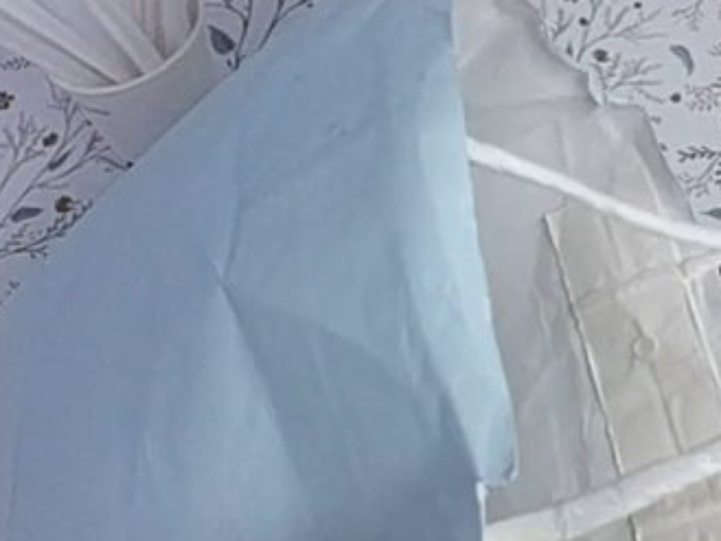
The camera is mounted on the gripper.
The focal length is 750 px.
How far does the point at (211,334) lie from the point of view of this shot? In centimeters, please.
15.3 cm from the camera.

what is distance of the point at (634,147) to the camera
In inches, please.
It's 9.5 in away.

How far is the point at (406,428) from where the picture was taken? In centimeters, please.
About 10.7 cm from the camera.

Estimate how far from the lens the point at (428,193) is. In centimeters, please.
The camera is 11.6 cm from the point at (428,193).

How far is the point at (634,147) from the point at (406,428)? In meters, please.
0.173 m or so.

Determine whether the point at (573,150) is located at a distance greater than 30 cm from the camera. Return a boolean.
false

